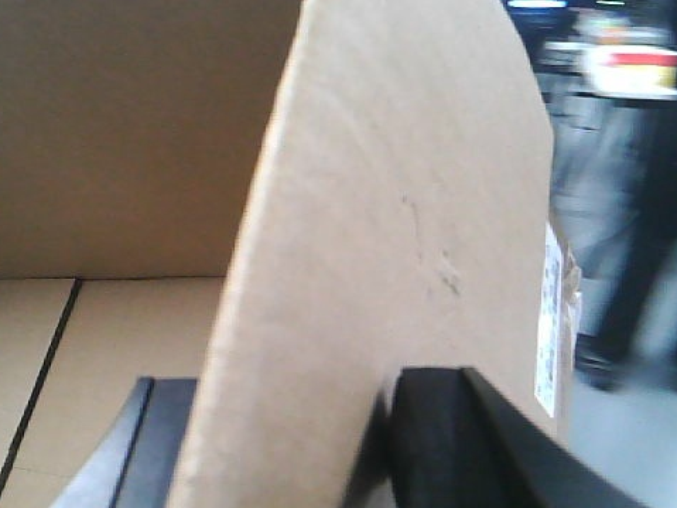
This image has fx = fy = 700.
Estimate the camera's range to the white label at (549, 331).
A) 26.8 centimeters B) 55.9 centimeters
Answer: A) 26.8 centimeters
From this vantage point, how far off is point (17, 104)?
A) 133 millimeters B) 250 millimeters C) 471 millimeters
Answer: B) 250 millimeters
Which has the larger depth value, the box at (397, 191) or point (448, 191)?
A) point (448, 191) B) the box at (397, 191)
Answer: A) point (448, 191)
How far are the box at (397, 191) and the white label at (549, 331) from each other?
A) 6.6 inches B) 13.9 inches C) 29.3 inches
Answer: A) 6.6 inches
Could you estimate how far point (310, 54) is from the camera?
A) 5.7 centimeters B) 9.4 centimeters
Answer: B) 9.4 centimeters
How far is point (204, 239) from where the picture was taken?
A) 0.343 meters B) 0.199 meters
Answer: A) 0.343 meters
